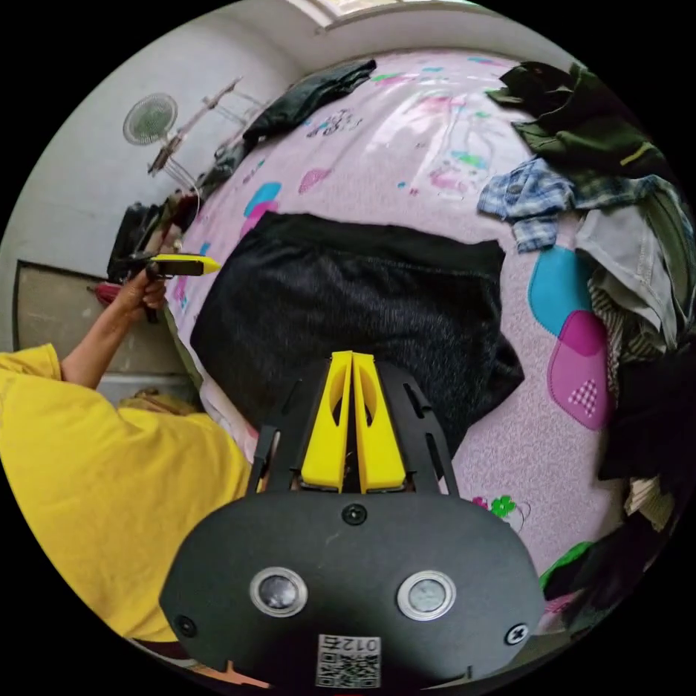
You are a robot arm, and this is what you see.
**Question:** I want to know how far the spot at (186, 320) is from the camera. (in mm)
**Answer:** It's roughly 509 millimeters from the lens.

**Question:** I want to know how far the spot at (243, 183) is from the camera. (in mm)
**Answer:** It's roughly 520 millimeters from the lens.

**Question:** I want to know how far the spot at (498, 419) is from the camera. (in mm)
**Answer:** It's roughly 176 millimeters from the lens.

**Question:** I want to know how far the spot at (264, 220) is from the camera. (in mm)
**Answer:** It's roughly 350 millimeters from the lens.

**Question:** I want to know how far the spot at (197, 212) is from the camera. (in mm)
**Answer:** It's roughly 685 millimeters from the lens.

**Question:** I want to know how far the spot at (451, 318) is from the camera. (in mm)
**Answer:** It's roughly 189 millimeters from the lens.

